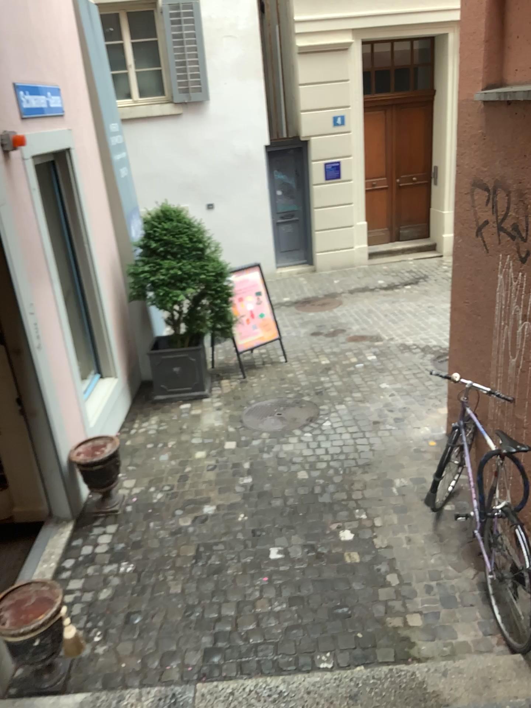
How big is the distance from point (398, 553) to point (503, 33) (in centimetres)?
302

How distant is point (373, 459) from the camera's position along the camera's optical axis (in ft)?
14.7

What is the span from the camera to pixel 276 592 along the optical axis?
336cm

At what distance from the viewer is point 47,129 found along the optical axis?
426 centimetres

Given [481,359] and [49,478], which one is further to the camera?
[49,478]

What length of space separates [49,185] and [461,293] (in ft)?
9.73

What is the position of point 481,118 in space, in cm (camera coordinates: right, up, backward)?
(122, 128, -335)

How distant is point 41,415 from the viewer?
3.86m

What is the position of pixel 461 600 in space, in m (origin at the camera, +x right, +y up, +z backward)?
(1.06, -1.36, -3.17)

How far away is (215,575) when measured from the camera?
3531mm

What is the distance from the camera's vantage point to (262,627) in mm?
3131

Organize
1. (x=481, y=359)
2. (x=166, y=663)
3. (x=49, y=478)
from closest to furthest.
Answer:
(x=166, y=663) < (x=481, y=359) < (x=49, y=478)

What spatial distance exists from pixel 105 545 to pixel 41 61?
340cm

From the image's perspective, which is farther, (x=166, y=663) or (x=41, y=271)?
(x=41, y=271)

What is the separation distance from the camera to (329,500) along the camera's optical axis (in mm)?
4086

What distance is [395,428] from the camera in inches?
191

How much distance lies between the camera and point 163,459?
481cm

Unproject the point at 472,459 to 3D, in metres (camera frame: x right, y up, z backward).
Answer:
(1.25, -0.67, -3.54)

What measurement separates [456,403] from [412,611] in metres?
1.50

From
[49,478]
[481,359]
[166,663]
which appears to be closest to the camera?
[166,663]

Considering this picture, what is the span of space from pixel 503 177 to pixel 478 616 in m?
2.30

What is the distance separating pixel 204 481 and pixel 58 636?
5.67 ft
